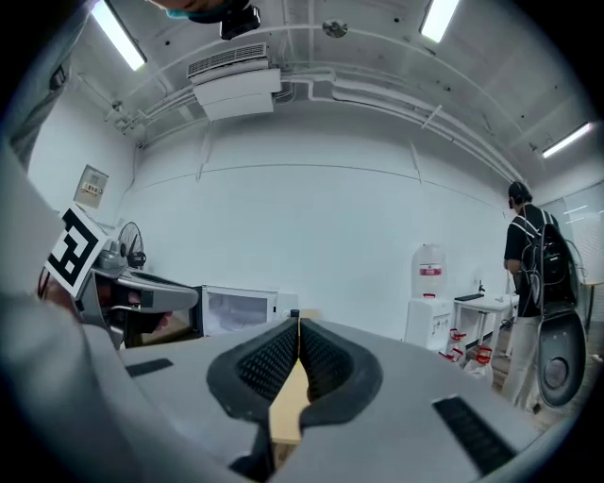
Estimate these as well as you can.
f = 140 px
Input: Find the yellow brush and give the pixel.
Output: I can't answer that: there isn't a yellow brush in the photo.
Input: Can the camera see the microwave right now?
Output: Yes
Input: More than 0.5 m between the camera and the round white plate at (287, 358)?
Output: I can't find the round white plate in this picture.
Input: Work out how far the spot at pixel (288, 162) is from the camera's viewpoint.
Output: 1.37 m
